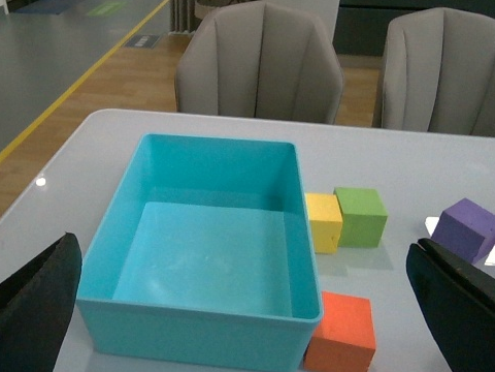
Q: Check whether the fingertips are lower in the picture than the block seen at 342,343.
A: No.
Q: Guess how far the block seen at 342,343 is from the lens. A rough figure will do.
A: 397 mm.
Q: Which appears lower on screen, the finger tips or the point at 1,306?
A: The point at 1,306.
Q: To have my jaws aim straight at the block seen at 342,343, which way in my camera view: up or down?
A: Down.
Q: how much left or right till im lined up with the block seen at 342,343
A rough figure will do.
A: Right by 126 mm.
